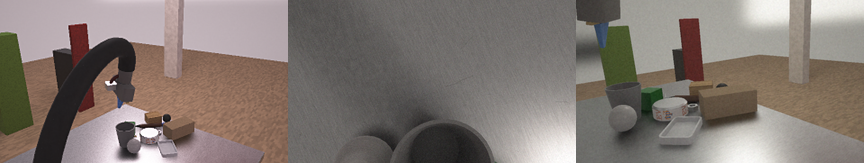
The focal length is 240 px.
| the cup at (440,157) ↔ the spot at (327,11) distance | 198 millimeters |
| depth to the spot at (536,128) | 271 millimeters |
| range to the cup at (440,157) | 259 millimeters |
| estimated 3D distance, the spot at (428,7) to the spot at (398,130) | 140 millimeters |
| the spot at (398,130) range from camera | 262 millimeters |
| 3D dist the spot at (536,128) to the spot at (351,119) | 208 millimeters |
